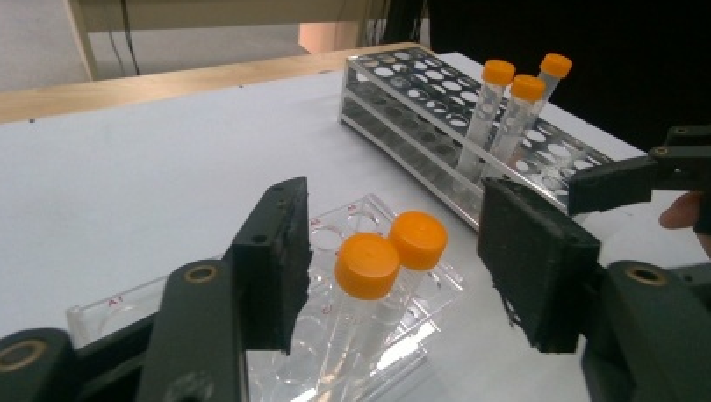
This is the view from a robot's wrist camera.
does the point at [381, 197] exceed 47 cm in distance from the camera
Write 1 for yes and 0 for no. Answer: 0
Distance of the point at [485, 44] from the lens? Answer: 133 cm
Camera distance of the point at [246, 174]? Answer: 33 cm
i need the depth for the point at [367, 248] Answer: 13 cm
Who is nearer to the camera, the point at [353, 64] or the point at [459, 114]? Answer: the point at [459, 114]
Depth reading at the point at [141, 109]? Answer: 38 cm
